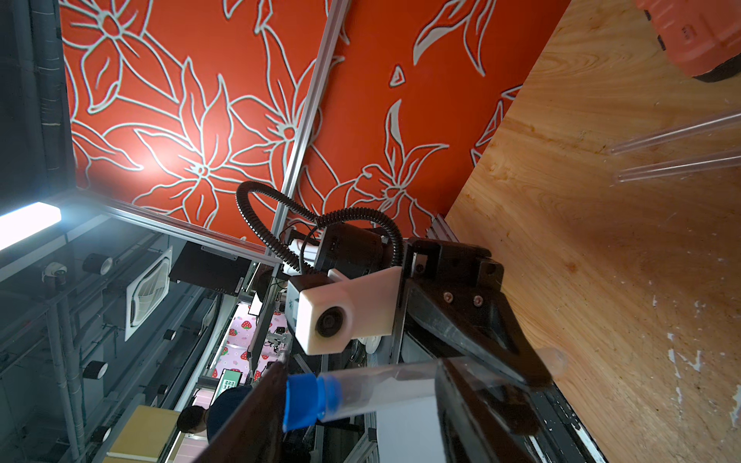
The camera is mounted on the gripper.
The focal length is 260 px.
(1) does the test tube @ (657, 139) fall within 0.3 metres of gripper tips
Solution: no
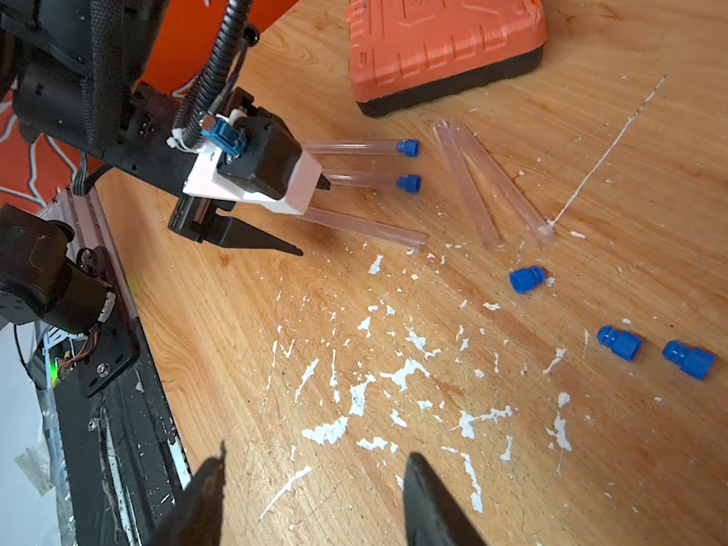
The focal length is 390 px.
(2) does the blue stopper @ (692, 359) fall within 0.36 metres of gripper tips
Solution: yes
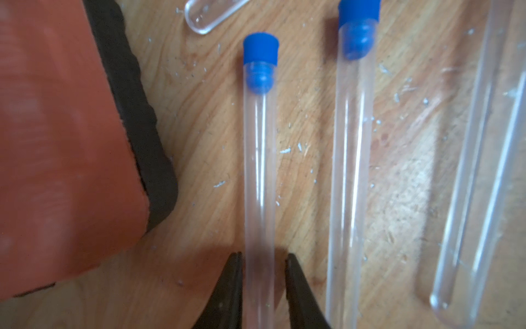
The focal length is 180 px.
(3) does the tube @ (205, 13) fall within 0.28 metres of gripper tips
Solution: yes
